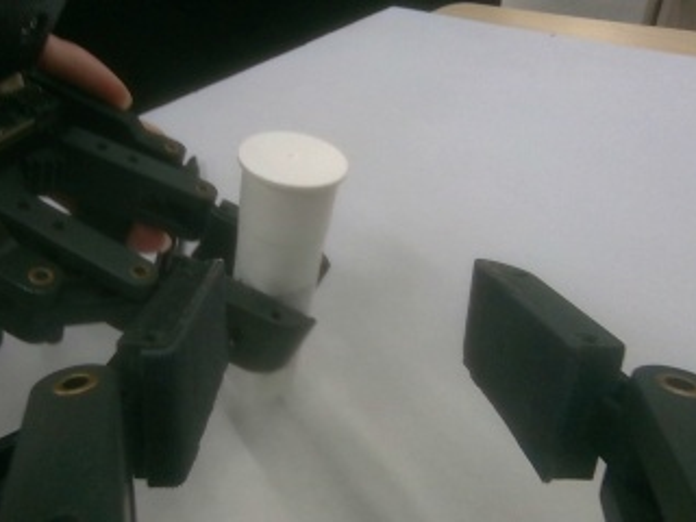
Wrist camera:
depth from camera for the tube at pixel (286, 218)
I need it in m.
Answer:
0.118m
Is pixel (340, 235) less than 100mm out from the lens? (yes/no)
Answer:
No
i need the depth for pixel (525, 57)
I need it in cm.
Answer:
37.8cm
